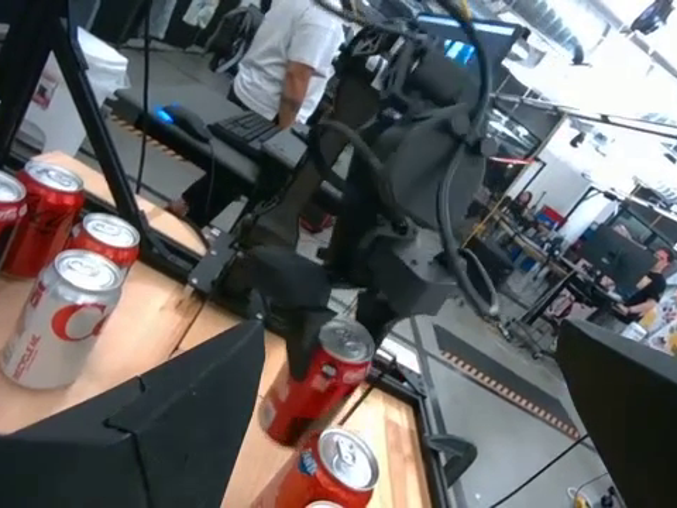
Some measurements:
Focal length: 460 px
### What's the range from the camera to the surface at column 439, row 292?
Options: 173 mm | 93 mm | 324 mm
324 mm

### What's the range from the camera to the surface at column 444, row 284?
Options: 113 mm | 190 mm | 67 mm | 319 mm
319 mm

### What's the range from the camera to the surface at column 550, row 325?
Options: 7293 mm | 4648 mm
4648 mm

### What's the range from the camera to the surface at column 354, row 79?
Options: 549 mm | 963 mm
549 mm

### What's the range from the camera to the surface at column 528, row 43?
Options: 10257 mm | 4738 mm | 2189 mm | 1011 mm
4738 mm

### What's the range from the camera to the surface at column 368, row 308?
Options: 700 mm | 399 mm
399 mm

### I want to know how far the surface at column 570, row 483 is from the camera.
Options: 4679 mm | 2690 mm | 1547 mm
2690 mm

